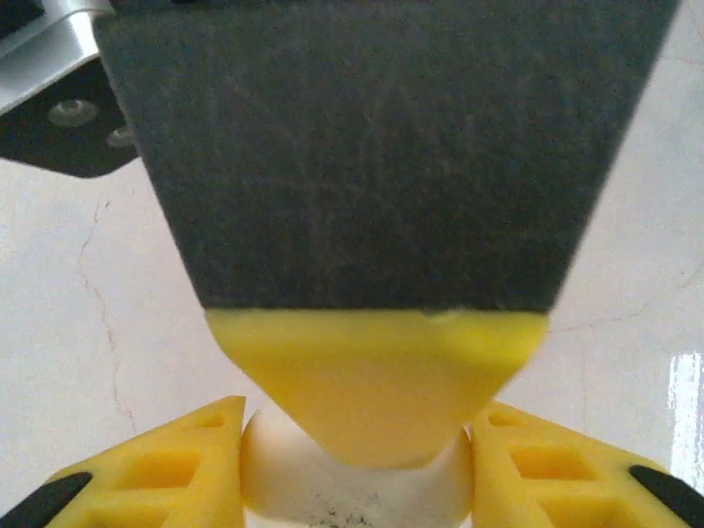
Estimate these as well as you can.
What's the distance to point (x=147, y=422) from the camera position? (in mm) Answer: 275 mm.
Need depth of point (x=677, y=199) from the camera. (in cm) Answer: 26.5 cm.
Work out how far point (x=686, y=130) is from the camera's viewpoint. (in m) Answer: 0.285 m.
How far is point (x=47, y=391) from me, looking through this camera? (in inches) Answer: 12.0 in.
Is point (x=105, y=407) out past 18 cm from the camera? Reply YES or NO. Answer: YES.
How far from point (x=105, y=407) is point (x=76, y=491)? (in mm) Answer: 268 mm.
